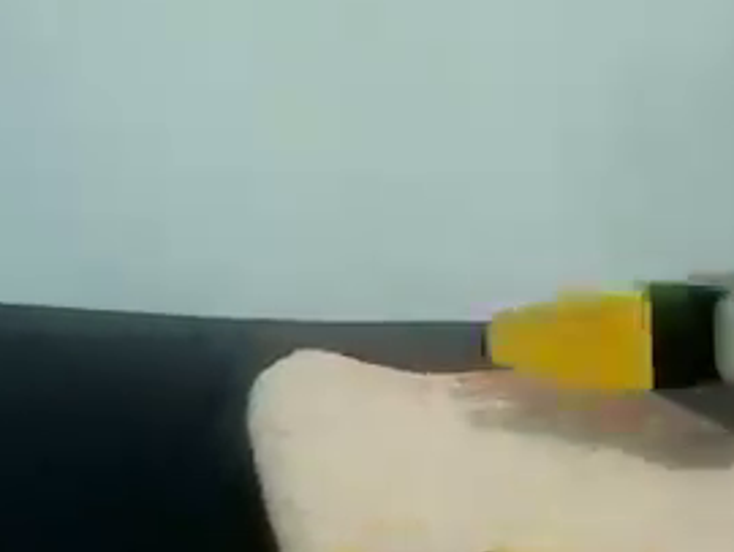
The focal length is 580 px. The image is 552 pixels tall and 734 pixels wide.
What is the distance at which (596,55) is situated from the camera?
1.840 ft

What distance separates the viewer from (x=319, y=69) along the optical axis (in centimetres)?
46.3

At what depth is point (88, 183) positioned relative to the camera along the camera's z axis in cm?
41.3

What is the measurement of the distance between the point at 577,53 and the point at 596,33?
3.9cm

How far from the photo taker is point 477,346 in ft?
1.468

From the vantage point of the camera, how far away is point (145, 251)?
1.448 ft

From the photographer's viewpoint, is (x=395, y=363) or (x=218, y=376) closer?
(x=218, y=376)

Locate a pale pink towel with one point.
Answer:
(645, 507)

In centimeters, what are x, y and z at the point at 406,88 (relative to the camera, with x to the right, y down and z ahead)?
(3.2, -16.7, 49.4)

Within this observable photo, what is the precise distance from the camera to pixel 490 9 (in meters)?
0.506

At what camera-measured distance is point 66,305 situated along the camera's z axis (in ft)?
1.385

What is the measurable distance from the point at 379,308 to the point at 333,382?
1.136 feet

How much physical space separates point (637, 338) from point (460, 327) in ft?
1.259

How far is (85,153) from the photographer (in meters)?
0.408

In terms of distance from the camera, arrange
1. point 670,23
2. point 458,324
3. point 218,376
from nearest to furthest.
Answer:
point 218,376, point 458,324, point 670,23

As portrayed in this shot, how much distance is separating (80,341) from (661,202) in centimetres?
63.8

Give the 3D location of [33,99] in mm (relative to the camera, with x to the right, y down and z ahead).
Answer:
(-265, -139, 382)

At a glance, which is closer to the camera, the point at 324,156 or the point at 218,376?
the point at 218,376
